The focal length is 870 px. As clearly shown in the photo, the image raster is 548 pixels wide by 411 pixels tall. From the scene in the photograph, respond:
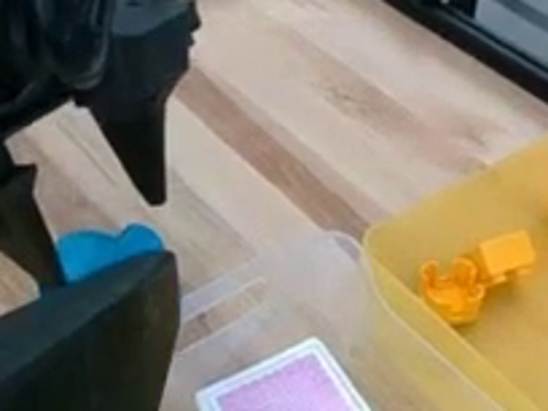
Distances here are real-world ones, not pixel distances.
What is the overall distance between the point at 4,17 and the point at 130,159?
13.4cm

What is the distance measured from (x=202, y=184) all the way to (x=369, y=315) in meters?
0.16

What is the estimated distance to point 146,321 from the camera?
101mm

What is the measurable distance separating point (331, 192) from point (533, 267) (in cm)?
14.0

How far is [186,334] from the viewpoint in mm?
493

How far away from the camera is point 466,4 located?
2.538ft

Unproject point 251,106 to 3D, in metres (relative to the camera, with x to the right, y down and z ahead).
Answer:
(-0.014, -0.074, 0.651)

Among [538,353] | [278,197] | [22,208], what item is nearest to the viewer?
[22,208]

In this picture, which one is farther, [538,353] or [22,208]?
[538,353]

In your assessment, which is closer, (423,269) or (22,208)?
(22,208)

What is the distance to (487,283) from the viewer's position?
49.0cm

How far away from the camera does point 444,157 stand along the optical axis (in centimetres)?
60.8

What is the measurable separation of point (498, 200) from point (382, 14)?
0.957ft

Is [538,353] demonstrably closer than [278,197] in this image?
Yes

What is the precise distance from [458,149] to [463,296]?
16.1cm

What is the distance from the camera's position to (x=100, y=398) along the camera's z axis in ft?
0.30

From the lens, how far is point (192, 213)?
564mm

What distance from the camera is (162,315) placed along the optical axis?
10.8 centimetres

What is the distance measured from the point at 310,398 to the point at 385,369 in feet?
0.22

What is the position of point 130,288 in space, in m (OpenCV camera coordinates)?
(-0.015, 0.009, 0.098)

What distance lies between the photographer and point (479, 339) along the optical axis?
0.49 metres

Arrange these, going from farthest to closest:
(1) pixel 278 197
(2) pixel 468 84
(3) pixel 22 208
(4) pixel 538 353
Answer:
(2) pixel 468 84, (1) pixel 278 197, (4) pixel 538 353, (3) pixel 22 208

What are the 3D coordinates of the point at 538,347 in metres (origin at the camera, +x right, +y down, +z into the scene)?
(0.150, 0.081, 0.483)
